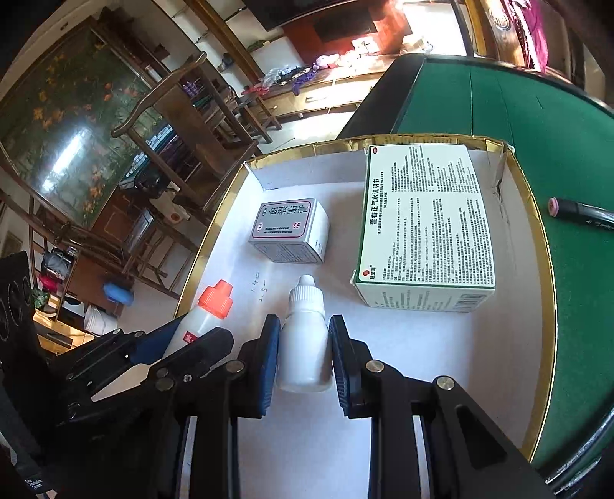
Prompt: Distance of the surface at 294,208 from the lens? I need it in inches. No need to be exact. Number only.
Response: 6

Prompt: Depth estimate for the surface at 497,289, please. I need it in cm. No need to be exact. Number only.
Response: 11

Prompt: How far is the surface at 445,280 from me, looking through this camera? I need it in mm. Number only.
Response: 90

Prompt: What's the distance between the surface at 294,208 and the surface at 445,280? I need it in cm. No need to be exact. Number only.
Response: 10

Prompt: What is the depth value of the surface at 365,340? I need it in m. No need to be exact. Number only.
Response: 0.13

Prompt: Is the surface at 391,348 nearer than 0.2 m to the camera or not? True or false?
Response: True

